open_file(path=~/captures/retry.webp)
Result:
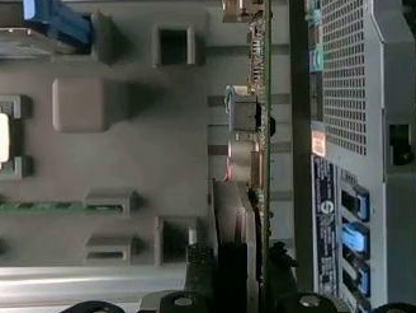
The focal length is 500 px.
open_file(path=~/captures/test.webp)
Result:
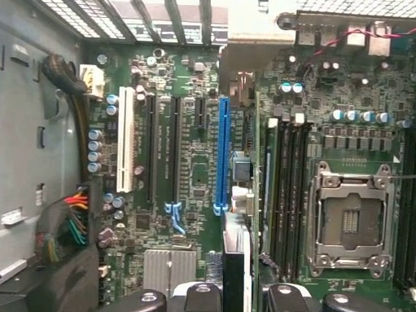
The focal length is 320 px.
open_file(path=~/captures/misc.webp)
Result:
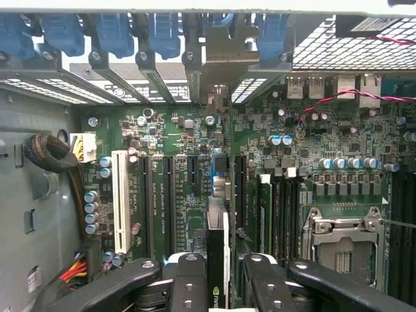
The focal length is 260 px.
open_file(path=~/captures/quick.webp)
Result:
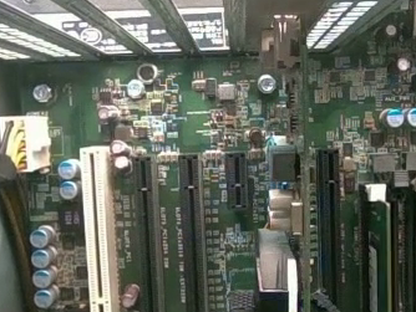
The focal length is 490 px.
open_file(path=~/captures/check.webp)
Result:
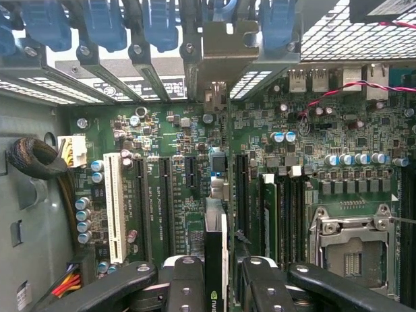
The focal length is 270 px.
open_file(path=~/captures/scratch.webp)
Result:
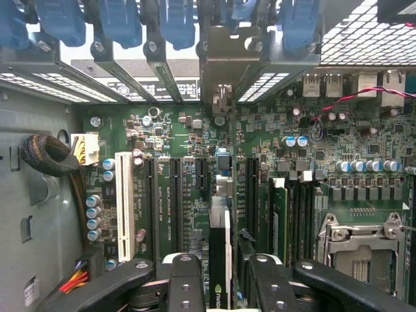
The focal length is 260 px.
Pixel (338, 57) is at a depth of 15.5 cm.
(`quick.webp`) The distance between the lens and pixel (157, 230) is 22.4 cm.
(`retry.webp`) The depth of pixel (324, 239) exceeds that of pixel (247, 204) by 25.6 cm.
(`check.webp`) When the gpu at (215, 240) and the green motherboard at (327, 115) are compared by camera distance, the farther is the green motherboard.
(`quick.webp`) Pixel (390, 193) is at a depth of 20.6 cm.
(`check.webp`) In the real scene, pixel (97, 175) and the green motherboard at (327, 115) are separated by 19.1 cm, point to point.
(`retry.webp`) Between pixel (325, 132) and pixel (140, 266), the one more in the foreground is pixel (325, 132).
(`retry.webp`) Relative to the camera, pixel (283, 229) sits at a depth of 41.5 cm.
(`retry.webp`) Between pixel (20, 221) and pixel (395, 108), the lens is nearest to pixel (395, 108).
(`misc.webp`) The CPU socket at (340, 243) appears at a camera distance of 22.9 cm.
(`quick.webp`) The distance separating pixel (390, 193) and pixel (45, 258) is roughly 15.4 cm.
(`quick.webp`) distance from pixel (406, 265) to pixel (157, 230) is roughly 11.5 cm
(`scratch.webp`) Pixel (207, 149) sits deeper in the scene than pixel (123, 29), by 12.4 cm.
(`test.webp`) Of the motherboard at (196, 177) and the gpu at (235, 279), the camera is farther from the motherboard.
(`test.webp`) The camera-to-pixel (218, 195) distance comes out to 27.2 cm.
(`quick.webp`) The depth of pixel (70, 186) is 22.0 cm.
